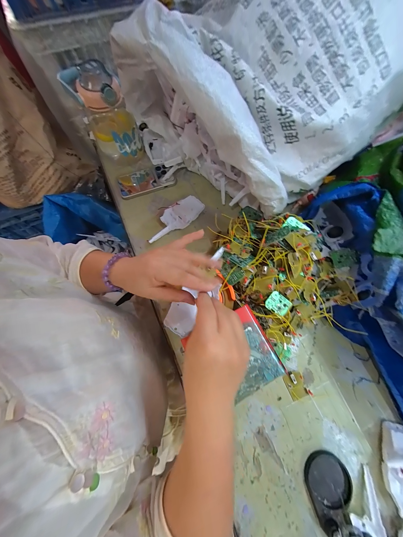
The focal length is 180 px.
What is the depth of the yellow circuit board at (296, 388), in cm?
31.6
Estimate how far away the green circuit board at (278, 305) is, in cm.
31.2
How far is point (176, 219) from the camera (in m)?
0.414
